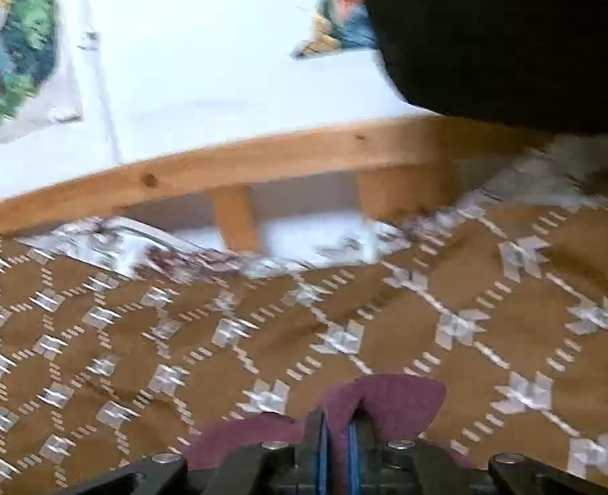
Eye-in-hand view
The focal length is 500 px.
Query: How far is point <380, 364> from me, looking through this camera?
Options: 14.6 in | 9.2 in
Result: 14.6 in
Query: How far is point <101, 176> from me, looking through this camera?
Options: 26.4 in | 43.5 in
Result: 26.4 in
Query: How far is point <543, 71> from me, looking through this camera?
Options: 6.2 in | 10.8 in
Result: 10.8 in
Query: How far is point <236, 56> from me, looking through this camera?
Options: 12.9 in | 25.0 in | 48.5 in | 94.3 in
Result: 25.0 in
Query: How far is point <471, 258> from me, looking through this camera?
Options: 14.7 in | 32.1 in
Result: 14.7 in
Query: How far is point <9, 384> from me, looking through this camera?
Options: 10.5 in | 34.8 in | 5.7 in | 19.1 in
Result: 19.1 in
